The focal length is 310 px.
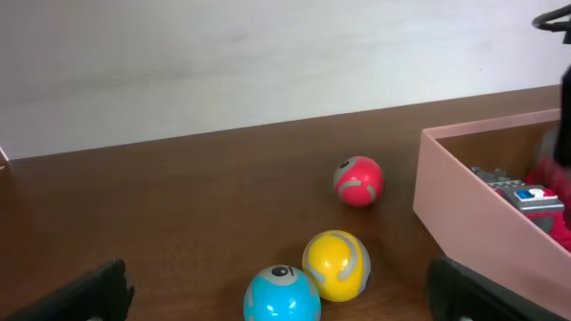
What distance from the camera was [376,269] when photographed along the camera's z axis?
297 millimetres

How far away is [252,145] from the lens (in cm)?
55.5

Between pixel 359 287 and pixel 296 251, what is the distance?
90 mm

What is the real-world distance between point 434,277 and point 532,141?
1.027 ft

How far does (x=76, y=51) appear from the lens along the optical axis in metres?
0.540

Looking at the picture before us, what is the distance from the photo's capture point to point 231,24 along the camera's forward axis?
53.8 centimetres

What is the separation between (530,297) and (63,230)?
0.503m

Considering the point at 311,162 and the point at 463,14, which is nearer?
the point at 311,162

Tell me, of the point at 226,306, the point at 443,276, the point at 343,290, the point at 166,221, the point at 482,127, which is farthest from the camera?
the point at 166,221

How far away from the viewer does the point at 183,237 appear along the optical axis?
1.212 feet

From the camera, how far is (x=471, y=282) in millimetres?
75

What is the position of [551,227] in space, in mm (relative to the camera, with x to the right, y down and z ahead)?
(224, 57, 262)

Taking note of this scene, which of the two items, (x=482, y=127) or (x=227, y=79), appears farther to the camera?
(x=227, y=79)

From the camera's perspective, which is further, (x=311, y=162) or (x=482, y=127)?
(x=311, y=162)

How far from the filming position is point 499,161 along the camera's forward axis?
328mm

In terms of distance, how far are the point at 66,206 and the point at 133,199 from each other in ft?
0.346

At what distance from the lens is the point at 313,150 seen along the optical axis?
20.10 inches

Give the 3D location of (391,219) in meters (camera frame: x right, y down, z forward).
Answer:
(0.120, 0.067, 0.353)

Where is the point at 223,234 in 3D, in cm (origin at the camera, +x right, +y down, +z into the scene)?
(-7.3, 8.7, 36.6)

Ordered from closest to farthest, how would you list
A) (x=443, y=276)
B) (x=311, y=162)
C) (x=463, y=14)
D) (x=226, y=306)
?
(x=443, y=276) → (x=226, y=306) → (x=311, y=162) → (x=463, y=14)

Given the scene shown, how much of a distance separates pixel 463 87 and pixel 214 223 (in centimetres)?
54.3

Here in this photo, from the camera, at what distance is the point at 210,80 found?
57.7 centimetres

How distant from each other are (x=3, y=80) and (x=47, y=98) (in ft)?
0.245
